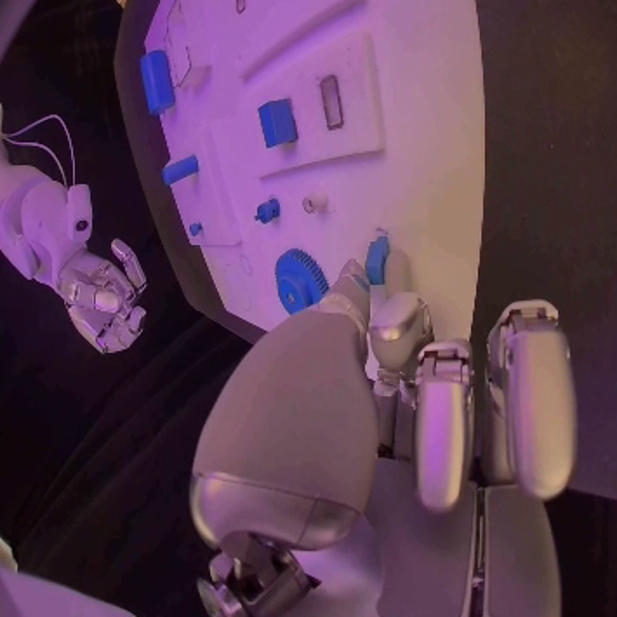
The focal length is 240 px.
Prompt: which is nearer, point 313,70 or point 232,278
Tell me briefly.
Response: I'd say point 313,70.

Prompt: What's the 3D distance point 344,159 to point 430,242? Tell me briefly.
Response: About 67 millimetres, straight-line.

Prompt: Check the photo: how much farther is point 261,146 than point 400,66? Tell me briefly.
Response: Roughly 84 millimetres.

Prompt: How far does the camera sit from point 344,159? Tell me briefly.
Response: It's 138 millimetres away.

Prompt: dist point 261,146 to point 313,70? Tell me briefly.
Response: Roughly 71 millimetres.

